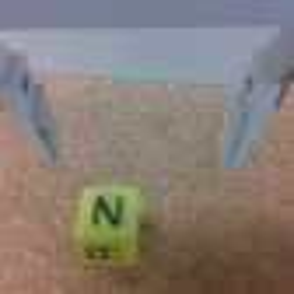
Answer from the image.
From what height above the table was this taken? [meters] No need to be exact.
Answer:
0.21 m.
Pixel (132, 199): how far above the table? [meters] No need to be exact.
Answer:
0.03 m.
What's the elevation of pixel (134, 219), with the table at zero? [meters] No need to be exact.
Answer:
0.03 m.
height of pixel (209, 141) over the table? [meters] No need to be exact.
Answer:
0.00 m.
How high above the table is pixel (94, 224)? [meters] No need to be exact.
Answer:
0.03 m.
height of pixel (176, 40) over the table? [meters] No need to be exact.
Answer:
0.02 m.
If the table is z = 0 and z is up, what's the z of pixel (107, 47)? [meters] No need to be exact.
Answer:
0.02 m.
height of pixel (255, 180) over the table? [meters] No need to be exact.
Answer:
0.00 m.
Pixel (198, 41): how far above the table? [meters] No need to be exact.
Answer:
0.02 m.
